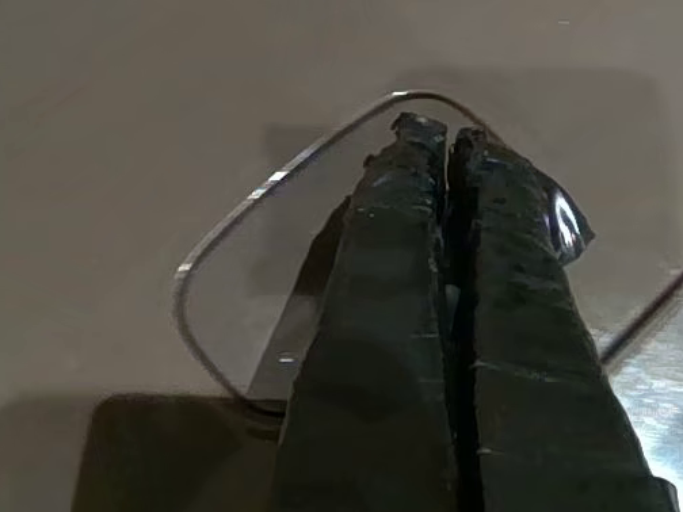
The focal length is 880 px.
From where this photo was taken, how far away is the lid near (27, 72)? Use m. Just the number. 0.155
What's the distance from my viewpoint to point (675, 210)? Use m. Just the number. 0.140
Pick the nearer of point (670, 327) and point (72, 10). point (670, 327)
